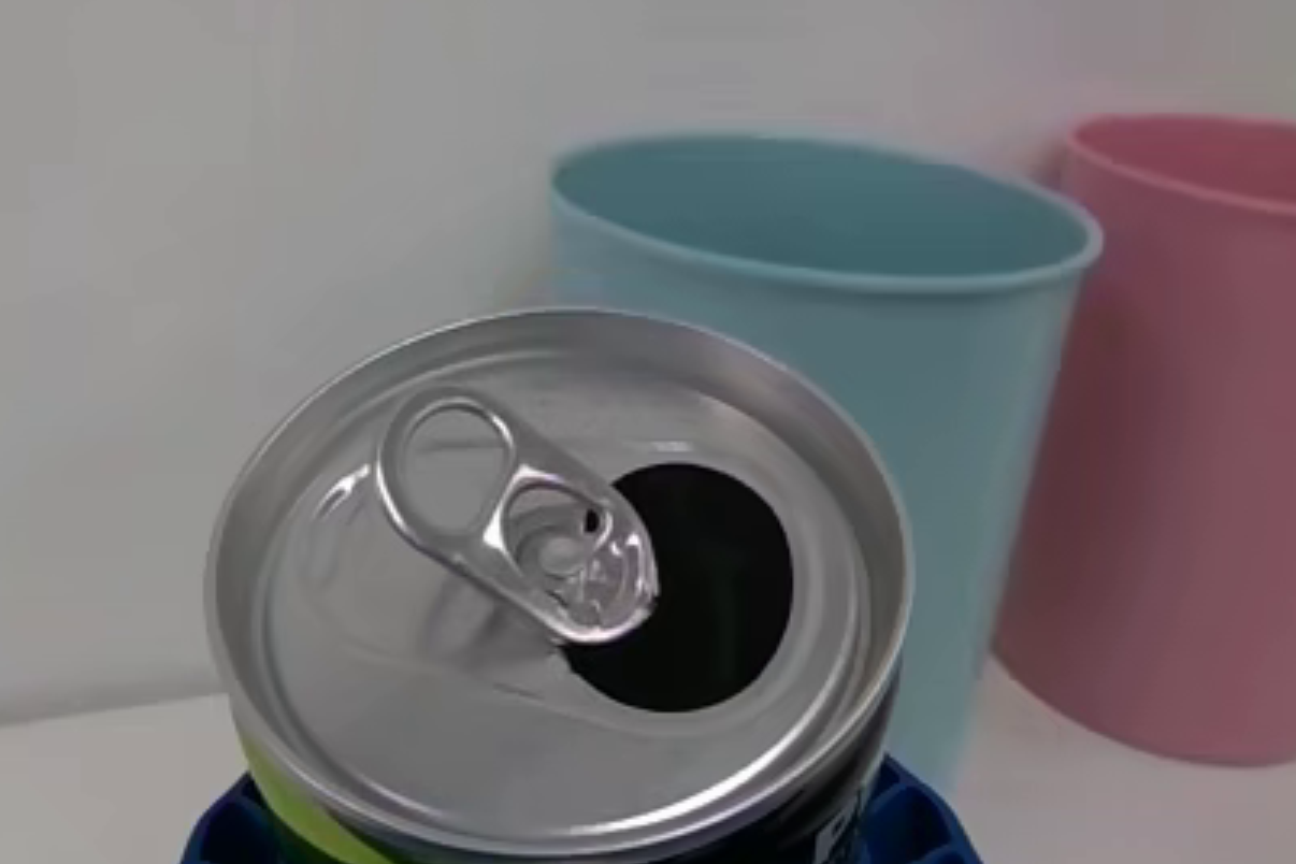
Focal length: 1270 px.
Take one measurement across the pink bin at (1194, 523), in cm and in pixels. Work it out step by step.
Physical size ≈ 26.5 cm
Opposite edges: (1170, 751), (1253, 124)
Apparent size = sqrt((1253 - 1170)^2 + (751 - 124)^2) = 632 px
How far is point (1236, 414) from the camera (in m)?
0.438
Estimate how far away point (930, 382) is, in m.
0.317
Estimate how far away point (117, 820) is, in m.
0.429
